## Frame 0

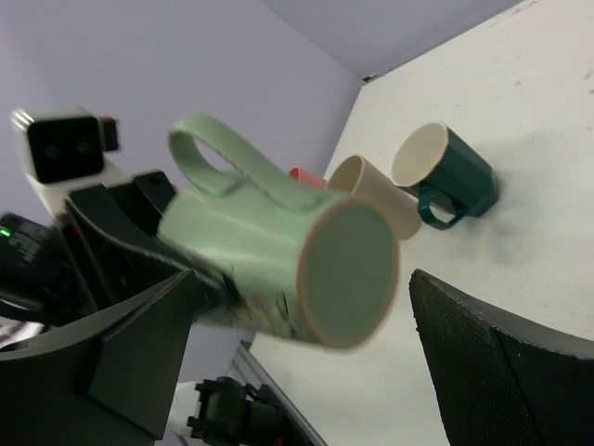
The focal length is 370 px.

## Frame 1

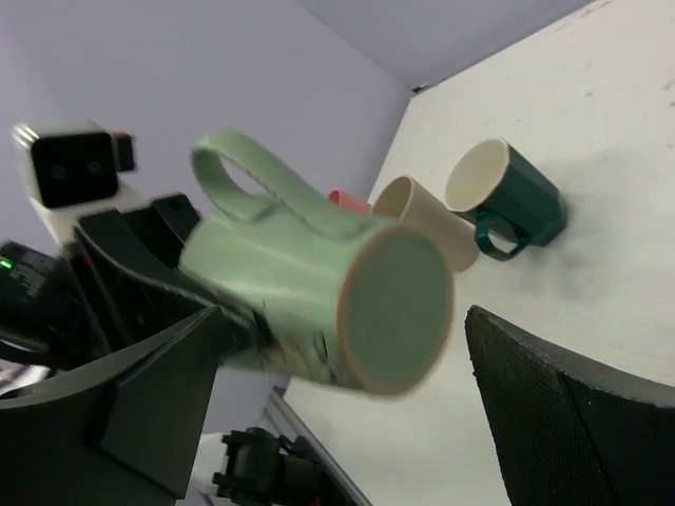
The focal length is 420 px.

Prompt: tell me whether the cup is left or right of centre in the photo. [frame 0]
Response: Right

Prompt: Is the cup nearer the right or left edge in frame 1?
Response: Right

